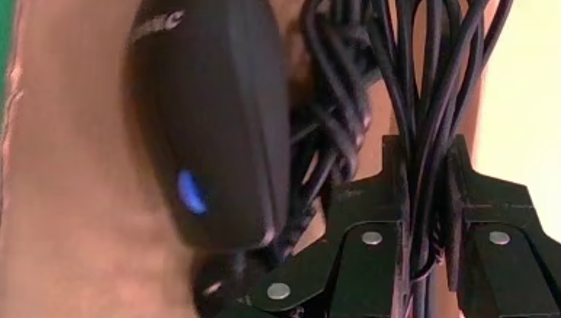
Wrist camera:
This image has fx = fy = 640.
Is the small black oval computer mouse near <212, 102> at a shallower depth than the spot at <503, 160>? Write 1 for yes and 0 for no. 1
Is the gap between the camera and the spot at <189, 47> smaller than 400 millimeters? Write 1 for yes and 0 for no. 1
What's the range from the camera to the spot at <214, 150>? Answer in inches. 8.6 inches or so.
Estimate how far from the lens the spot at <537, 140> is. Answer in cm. Depth: 33.3 centimeters.
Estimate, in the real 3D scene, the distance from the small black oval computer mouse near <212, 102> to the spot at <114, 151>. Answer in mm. Straight line: 49 millimeters.
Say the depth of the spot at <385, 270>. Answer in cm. It's roughly 10.4 centimeters from the lens.
